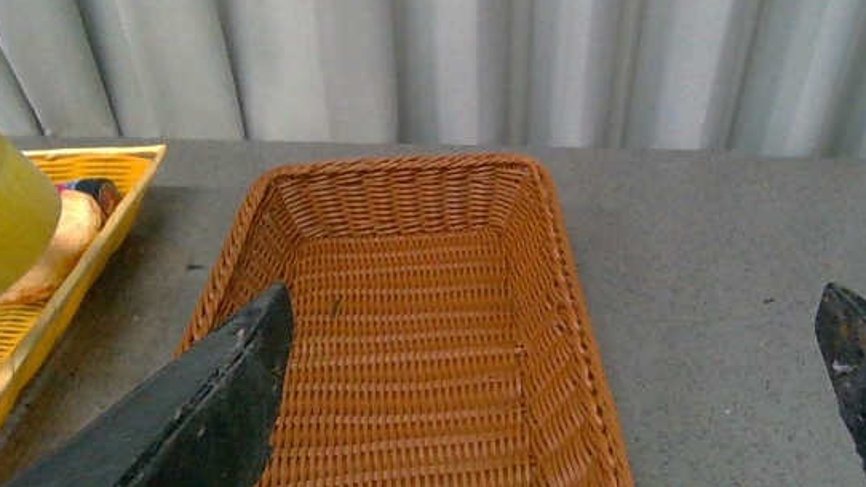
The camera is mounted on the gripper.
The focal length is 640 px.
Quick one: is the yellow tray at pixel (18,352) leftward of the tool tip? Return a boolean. true
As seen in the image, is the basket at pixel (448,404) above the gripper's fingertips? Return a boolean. false
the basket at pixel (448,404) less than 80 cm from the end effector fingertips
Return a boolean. true
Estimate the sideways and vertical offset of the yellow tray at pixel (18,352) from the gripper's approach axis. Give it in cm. left: 29.2 cm; down: 22.2 cm
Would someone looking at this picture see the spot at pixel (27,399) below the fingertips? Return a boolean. true
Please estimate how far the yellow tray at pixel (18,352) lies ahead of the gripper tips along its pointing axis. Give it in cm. 19.2 cm
